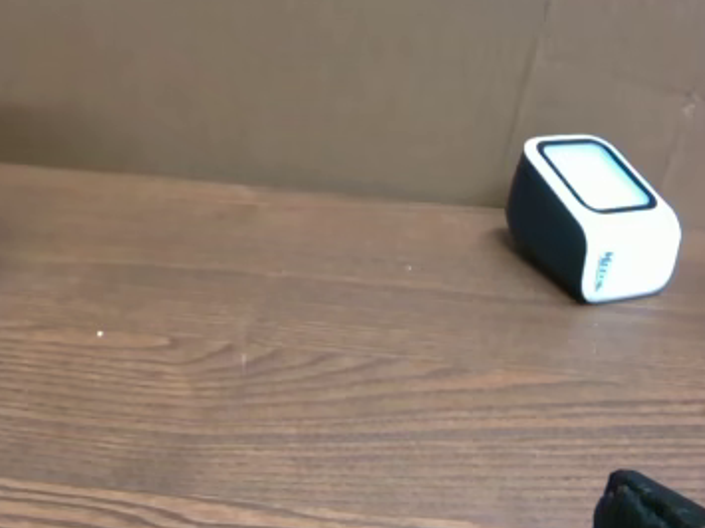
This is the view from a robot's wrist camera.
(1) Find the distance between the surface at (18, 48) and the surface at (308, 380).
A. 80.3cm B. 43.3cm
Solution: B. 43.3cm
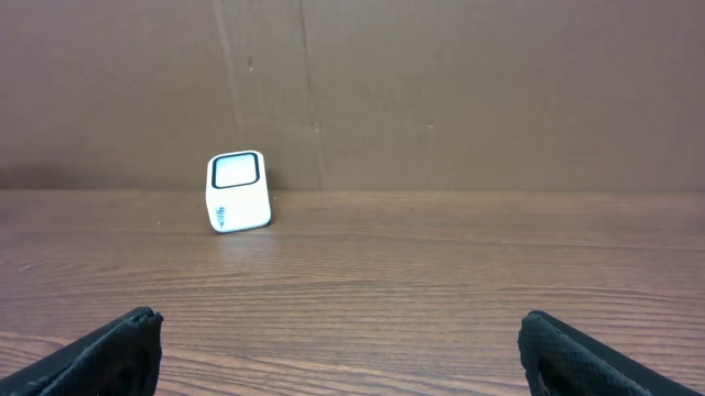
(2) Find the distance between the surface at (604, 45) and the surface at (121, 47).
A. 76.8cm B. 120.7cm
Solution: A. 76.8cm
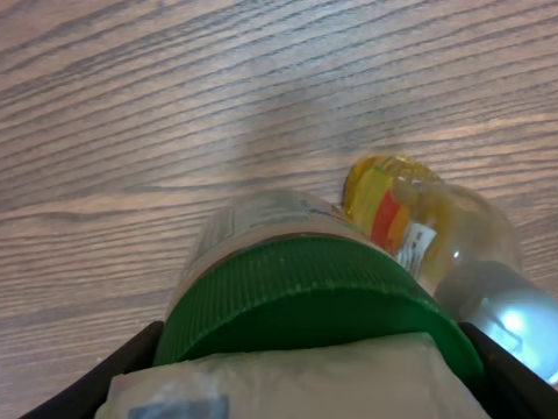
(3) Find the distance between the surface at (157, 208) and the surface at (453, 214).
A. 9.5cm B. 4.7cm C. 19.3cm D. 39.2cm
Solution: C. 19.3cm
